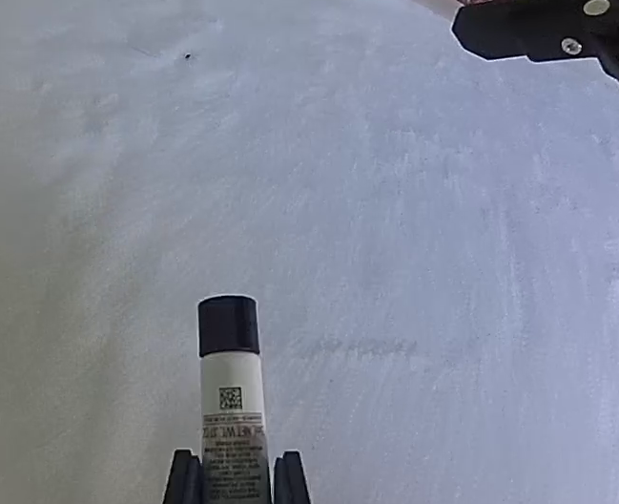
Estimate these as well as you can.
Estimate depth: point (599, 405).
7.7 inches
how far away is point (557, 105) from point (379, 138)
3.5 inches
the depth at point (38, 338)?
6.7 inches
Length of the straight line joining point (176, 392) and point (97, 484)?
1.5 inches
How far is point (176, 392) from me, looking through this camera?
6.8 inches
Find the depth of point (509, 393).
7.5 inches
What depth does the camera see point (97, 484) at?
6.3 inches
